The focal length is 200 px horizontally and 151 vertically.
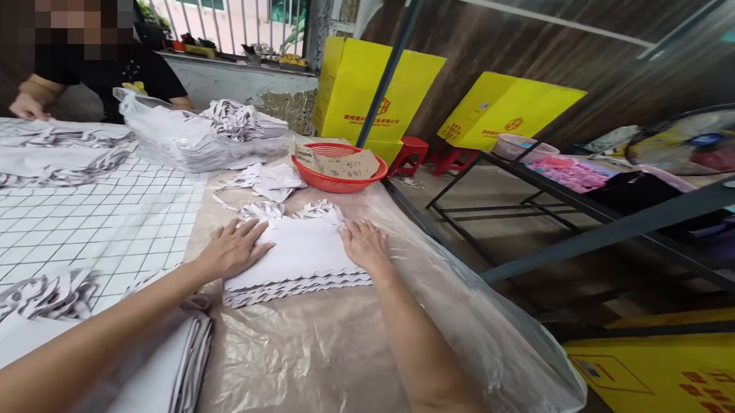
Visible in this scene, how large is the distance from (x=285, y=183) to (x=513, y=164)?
4.459 ft

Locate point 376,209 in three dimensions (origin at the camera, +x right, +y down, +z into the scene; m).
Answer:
(0.021, 0.011, 0.624)

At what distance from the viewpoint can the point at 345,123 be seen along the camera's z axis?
142.4 cm

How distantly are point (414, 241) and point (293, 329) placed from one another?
0.371 m

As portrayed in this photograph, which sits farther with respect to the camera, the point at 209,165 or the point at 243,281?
the point at 209,165

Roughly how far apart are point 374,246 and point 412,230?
227 mm

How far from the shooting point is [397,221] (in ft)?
1.982

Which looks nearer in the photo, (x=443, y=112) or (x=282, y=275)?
(x=282, y=275)

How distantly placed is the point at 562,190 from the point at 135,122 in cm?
173.9

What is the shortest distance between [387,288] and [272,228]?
0.790ft

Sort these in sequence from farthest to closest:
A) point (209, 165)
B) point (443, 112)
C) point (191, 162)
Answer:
point (443, 112) → point (209, 165) → point (191, 162)

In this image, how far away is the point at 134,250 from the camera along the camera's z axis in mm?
308

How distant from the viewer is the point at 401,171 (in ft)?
7.450

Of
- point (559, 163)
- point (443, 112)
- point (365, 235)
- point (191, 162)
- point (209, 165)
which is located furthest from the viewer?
point (443, 112)

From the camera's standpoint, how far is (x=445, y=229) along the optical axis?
6.079 feet

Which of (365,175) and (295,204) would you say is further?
(365,175)

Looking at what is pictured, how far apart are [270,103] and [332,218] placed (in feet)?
5.744

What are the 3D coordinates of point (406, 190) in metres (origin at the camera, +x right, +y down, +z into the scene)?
(0.361, -0.212, 2.181)

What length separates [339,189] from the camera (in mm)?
640

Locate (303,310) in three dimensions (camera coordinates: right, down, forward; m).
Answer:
(-0.112, 0.243, 0.337)

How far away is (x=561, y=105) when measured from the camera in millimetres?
1969

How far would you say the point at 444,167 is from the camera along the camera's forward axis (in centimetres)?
275.3

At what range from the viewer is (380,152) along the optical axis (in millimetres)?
1815
